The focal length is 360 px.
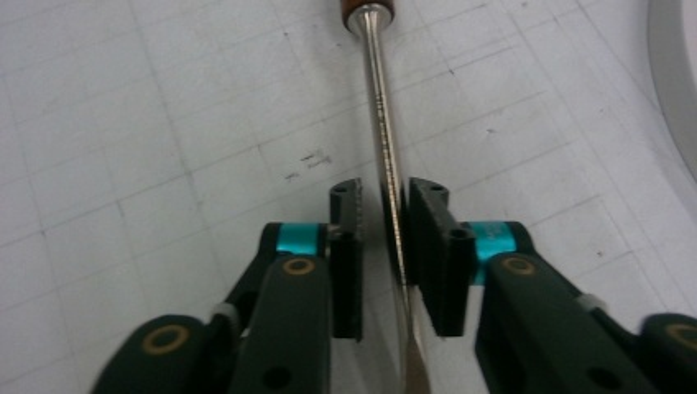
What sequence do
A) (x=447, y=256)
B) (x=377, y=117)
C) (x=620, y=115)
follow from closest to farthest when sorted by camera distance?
1. (x=447, y=256)
2. (x=377, y=117)
3. (x=620, y=115)

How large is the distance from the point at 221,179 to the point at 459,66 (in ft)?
0.295

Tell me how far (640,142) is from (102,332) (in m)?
0.181

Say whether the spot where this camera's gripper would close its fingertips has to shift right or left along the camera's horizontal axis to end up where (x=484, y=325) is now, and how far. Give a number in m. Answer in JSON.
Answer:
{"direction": "right", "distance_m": 0.017}

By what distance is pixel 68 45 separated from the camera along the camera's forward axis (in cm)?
12.6

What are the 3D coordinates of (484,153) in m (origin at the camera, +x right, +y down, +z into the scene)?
(0.045, -0.014, 0.118)

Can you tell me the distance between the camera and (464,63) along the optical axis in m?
0.125

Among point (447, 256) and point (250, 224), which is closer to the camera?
point (447, 256)

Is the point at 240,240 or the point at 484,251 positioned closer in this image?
the point at 484,251

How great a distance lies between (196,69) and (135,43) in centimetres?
2.5

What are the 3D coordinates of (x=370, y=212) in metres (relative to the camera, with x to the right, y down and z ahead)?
(0.006, 0.005, 0.101)

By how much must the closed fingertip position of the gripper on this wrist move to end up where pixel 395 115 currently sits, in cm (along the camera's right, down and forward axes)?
(0.7, -3.4, 0.8)

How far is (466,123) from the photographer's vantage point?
120mm

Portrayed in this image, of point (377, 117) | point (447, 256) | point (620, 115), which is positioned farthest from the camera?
point (620, 115)

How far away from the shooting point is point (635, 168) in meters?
0.117

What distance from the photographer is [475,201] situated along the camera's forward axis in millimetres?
114

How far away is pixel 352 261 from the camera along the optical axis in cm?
7.0

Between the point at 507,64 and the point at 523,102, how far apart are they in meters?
0.015

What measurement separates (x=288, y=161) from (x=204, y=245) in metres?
0.037

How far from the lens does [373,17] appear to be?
10.4cm

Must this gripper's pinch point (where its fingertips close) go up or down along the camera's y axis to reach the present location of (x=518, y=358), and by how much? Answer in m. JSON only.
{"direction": "down", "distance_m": 0.018}

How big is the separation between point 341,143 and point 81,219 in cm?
8.6

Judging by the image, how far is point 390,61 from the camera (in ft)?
0.410

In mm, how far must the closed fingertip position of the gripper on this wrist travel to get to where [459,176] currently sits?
30

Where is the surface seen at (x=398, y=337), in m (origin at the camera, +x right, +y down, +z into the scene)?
(0.013, 0.038, 0.096)

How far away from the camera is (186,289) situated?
0.108m
